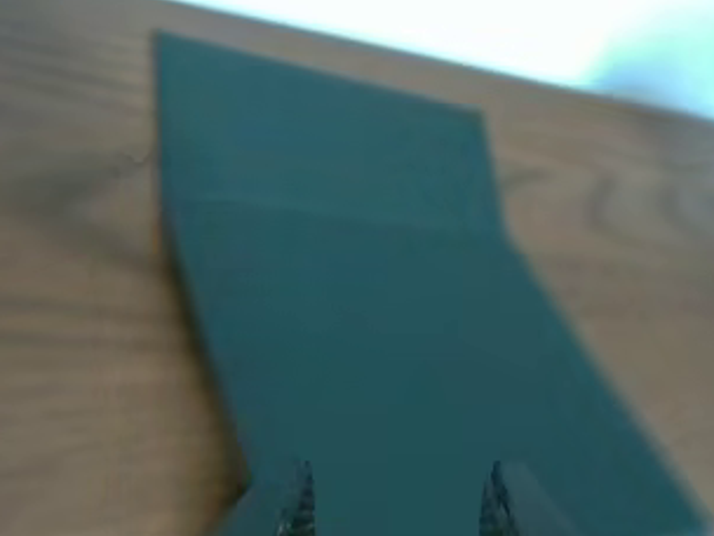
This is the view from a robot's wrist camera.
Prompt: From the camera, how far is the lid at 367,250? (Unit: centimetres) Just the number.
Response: 36.9

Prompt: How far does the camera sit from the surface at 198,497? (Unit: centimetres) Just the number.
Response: 28.9

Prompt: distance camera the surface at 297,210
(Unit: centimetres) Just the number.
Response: 35.5

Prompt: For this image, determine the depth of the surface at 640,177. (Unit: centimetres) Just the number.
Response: 54.9

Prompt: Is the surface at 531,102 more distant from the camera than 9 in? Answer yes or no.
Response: yes

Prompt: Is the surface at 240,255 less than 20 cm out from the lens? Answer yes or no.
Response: no

